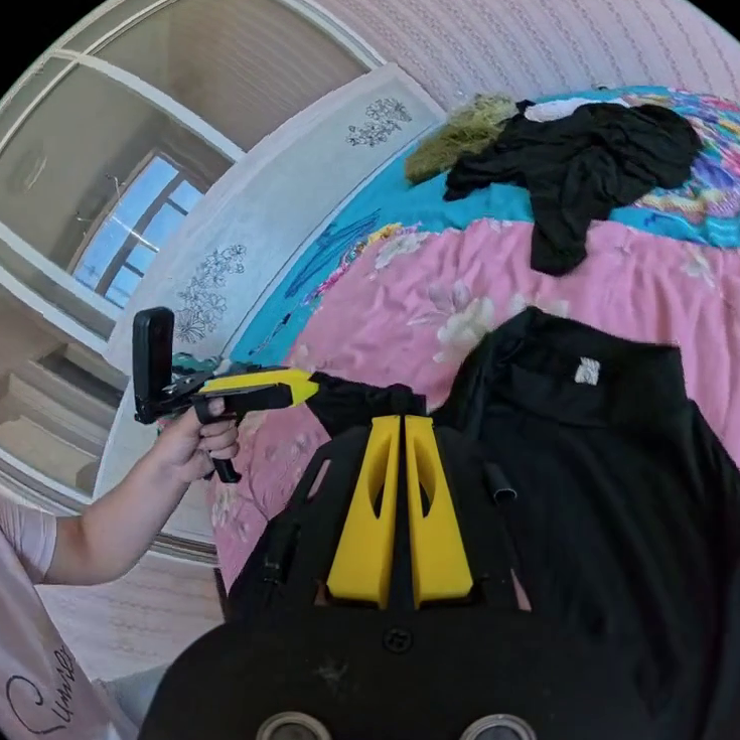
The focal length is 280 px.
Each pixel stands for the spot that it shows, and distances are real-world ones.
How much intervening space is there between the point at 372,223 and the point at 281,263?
39.4cm

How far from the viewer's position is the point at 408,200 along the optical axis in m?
0.73

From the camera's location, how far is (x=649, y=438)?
12.4cm

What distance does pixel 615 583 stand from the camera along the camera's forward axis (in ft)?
0.32

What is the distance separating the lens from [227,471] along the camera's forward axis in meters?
0.26

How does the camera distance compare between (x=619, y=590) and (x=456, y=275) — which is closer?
(x=619, y=590)

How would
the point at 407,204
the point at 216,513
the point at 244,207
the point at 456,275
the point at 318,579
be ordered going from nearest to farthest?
the point at 318,579, the point at 456,275, the point at 216,513, the point at 407,204, the point at 244,207

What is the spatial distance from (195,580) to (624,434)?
6.120ft

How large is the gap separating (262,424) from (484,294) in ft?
1.53

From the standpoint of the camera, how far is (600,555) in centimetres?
11.5

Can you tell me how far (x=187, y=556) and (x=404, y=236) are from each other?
183.5 cm

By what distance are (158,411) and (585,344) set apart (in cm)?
37.2

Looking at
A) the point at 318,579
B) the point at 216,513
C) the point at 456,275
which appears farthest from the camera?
the point at 216,513

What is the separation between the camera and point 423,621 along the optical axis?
0.04 meters

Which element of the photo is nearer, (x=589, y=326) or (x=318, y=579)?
(x=318, y=579)

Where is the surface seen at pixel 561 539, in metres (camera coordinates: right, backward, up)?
(0.132, -0.141, -0.113)

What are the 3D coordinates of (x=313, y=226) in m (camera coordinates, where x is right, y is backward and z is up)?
(-0.226, -1.039, 0.566)

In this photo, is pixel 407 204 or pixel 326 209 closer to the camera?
pixel 407 204

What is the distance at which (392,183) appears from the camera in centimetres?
92.5

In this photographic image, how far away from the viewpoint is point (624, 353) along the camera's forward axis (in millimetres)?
158

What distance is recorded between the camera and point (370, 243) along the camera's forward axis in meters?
0.70

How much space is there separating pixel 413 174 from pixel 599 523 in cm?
94.5

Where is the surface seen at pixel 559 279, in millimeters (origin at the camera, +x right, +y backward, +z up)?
(195, -250, 103)
